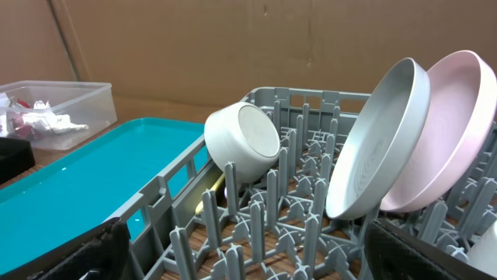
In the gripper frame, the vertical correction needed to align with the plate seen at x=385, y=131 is 3.9cm down.
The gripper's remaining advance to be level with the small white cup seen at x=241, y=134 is 21.6cm.
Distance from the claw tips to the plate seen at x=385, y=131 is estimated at 24.8cm.
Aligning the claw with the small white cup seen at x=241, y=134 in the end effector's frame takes 0.8cm left and 5.5cm down.
